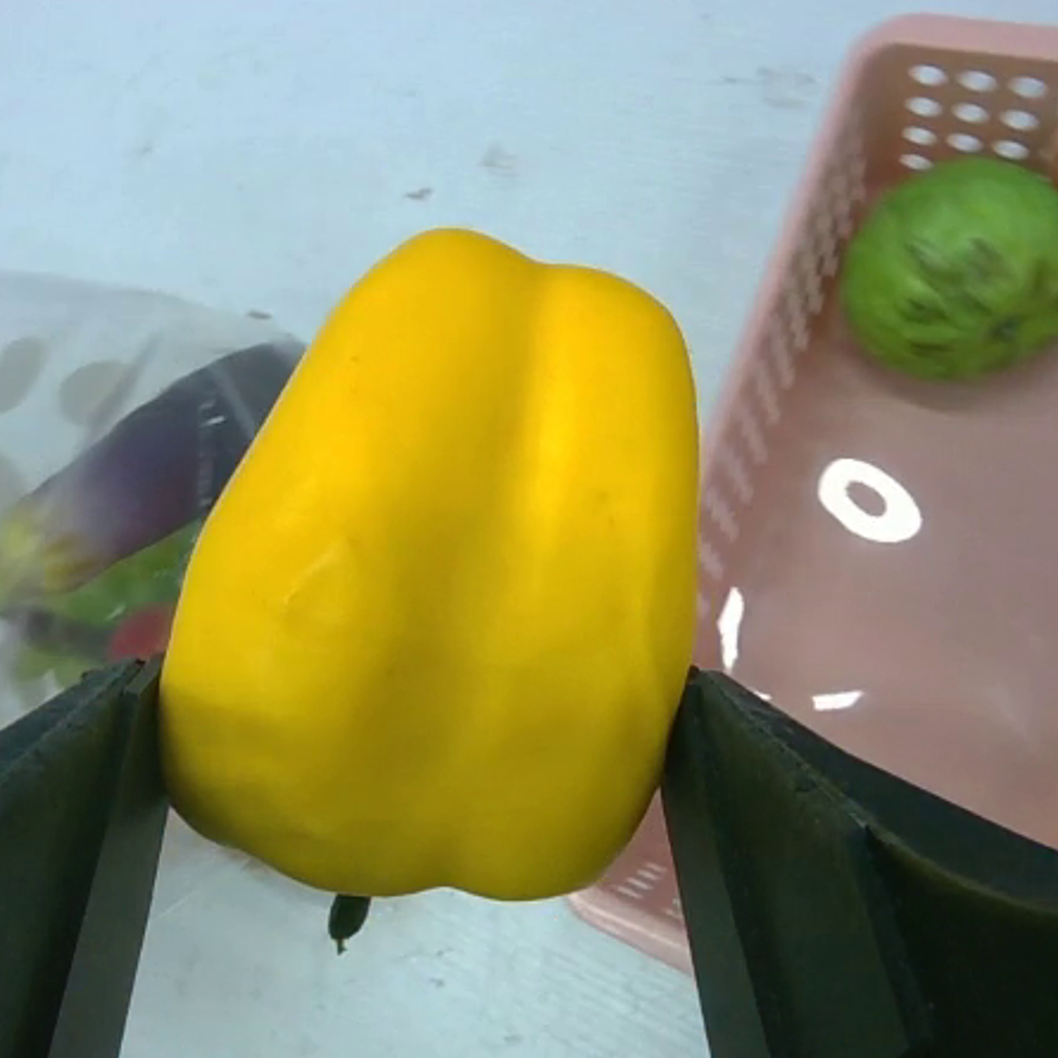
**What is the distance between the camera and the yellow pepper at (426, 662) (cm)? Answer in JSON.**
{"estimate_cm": 11.7}

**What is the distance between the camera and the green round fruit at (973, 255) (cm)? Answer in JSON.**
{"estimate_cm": 30.8}

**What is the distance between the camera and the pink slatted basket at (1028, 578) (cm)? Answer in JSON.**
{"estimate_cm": 34.9}

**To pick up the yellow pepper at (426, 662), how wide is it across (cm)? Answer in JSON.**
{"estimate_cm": 5.9}

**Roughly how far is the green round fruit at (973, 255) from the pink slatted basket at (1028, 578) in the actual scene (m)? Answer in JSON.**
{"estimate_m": 0.114}

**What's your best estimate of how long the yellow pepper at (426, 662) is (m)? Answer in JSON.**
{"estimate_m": 0.083}

